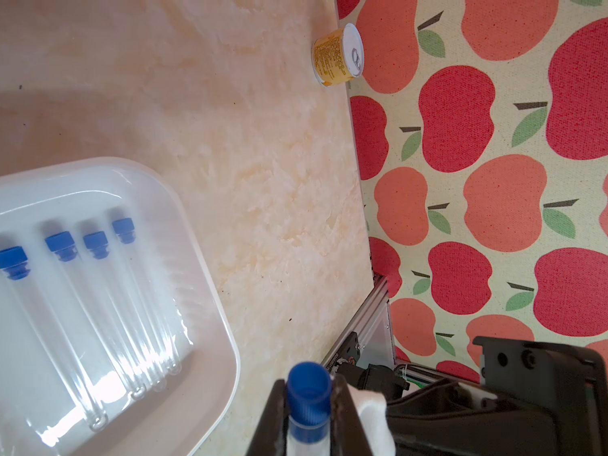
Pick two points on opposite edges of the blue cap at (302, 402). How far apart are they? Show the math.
Physical size ≈ 1.3 cm
Edges: (288, 402), (330, 402)
Apparent size = 330 - 288 = 42 px
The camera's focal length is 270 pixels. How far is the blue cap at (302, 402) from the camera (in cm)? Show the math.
Distance = focal length × physical size / apparent size = 270 × 1.3 / 42 = 8.4 cm
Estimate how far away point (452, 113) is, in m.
0.543
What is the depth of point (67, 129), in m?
0.220
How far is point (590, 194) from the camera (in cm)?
46.7
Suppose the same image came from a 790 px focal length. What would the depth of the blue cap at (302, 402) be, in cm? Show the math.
Distance = focal length × physical size / apparent size = 790 × 1.3 / 42 = 24.5 cm
